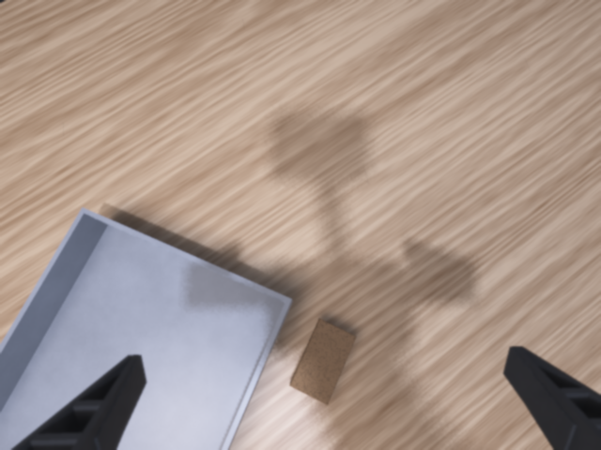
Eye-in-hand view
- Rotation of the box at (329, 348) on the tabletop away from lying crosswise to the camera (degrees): 64 deg
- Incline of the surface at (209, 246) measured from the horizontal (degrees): 0 deg
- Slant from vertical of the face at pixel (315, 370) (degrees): 90 deg
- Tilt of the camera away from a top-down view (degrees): 14 deg
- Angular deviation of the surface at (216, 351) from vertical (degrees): 90 deg
